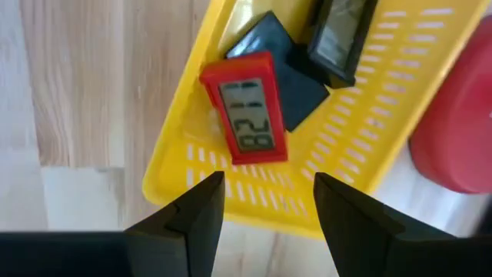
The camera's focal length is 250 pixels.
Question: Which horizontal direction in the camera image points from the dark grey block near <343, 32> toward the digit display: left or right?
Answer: left

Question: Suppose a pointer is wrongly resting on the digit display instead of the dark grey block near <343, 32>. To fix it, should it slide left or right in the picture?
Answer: right

